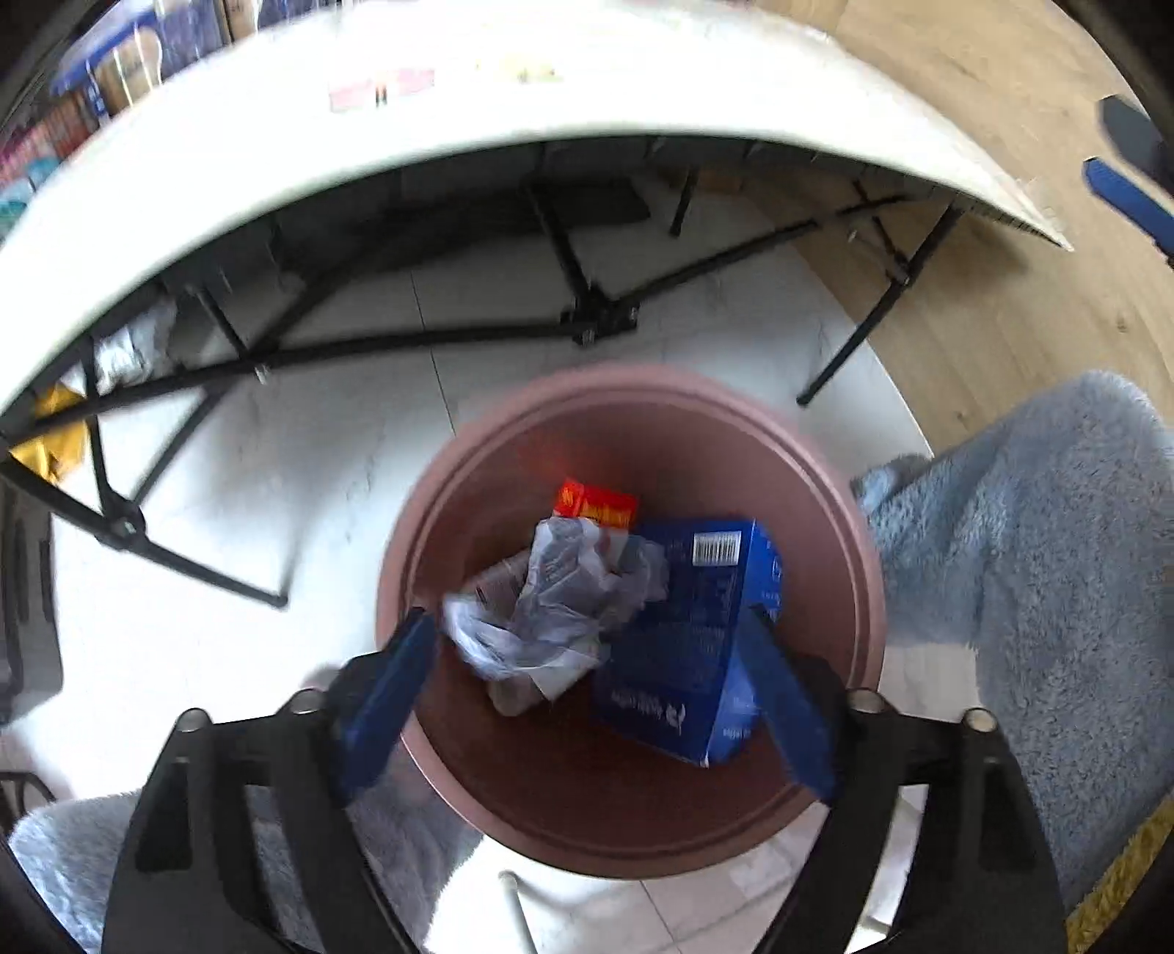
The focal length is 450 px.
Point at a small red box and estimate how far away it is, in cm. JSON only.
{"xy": [598, 505], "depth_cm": 32.0}
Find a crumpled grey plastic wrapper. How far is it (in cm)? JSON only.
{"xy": [558, 602], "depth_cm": 32.5}
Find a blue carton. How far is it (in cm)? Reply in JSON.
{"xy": [697, 631], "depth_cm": 26.7}
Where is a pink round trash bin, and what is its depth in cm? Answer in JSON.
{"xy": [844, 514], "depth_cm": 22.5}
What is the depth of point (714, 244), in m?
0.788
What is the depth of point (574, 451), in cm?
28.7
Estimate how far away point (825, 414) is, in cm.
66.1
